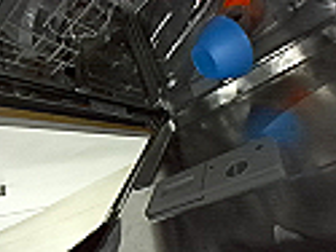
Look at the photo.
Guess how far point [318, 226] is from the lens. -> Approx. 0.170m
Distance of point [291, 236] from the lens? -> Approx. 0.198m
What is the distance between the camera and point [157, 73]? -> Approx. 0.789m
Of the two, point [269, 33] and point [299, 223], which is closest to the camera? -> Point [299, 223]
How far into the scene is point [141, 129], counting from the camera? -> Approx. 0.657m
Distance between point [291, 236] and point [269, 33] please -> Approx. 0.609m
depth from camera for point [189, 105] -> Approx. 0.658m
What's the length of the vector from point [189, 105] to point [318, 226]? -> Approx. 0.505m
